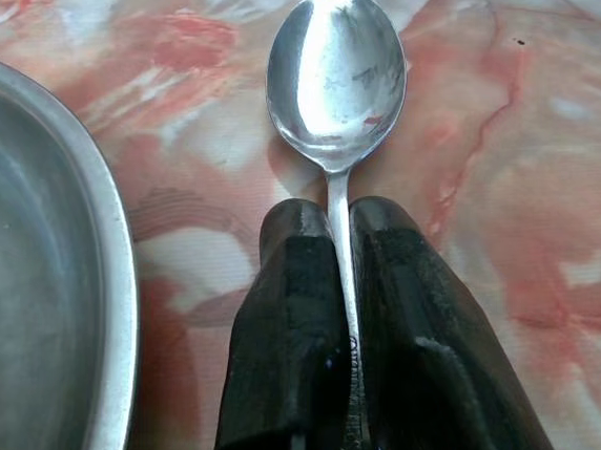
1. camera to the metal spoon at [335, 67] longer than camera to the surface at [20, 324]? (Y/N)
Y.
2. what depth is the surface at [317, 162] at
4.4 inches.
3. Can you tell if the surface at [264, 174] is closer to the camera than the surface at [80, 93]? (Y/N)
Y.
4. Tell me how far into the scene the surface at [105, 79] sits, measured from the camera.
5.8 inches.
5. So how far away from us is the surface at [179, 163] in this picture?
4.9 inches.
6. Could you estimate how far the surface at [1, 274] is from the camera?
4.0 inches.
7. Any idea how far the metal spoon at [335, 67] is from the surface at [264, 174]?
1.4 inches.
